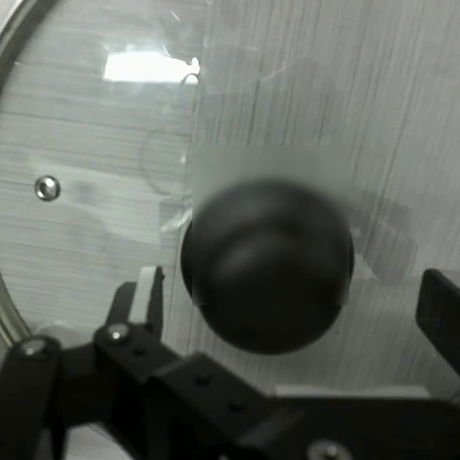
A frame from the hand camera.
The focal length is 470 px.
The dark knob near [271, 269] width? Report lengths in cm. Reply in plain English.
In reality, the dark knob near [271, 269] is 6.2 centimeters wide.
